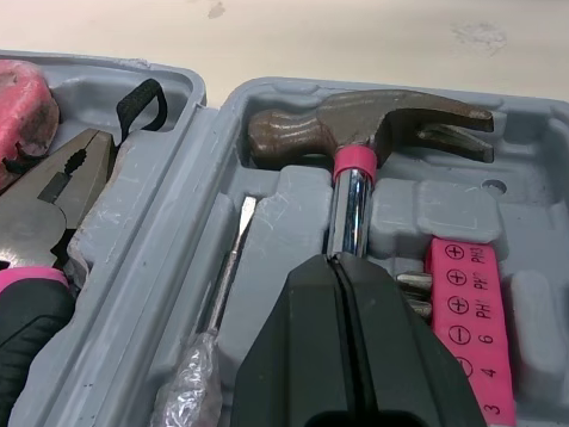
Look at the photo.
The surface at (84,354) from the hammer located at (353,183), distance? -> 7.7 cm
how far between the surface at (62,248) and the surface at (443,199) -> 10.0 cm
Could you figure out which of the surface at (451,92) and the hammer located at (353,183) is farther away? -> The surface at (451,92)
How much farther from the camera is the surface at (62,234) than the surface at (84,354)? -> 2.7 cm
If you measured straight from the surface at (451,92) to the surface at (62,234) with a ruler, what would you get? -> 12.4 cm
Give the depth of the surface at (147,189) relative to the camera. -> 12.8 cm
